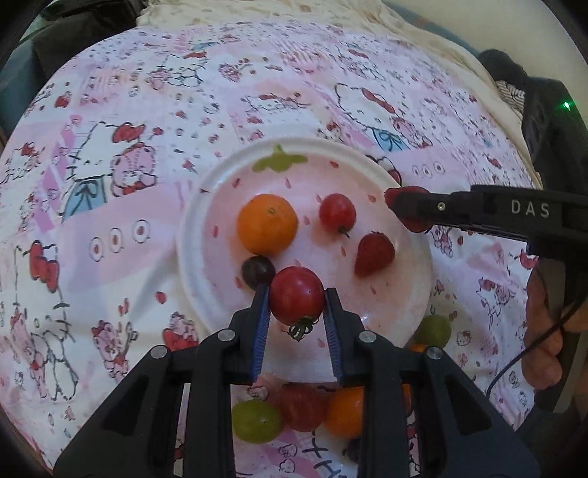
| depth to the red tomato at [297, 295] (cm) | 10.6 |
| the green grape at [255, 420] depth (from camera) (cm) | 9.4 |
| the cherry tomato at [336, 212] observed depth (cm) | 16.9 |
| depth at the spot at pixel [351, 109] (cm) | 24.9 |
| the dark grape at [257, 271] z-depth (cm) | 14.8 |
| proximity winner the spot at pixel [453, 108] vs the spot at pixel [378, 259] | spot at pixel [378, 259] |
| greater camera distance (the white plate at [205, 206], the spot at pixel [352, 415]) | white plate at [205, 206] |
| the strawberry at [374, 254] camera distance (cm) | 16.6 |
